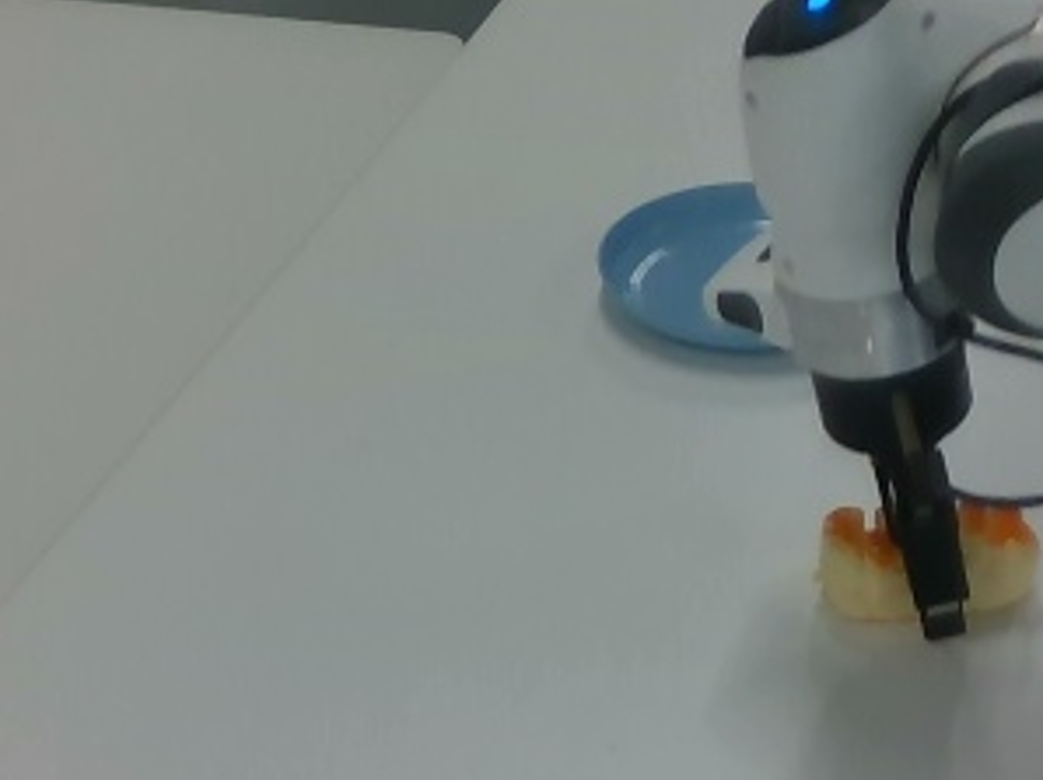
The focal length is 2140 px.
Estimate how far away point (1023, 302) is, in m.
0.863
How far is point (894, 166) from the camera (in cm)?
93.0
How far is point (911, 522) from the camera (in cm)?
102.6
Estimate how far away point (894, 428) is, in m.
1.027
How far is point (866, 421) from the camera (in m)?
1.029
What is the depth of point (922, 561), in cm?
103.7
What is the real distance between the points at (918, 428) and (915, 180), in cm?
13.9
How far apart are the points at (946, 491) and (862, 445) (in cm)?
5.7
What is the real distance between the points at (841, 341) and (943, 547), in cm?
11.9
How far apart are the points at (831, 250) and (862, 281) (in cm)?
2.1
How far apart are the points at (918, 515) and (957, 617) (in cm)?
8.2
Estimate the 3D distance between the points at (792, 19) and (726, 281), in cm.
16.0
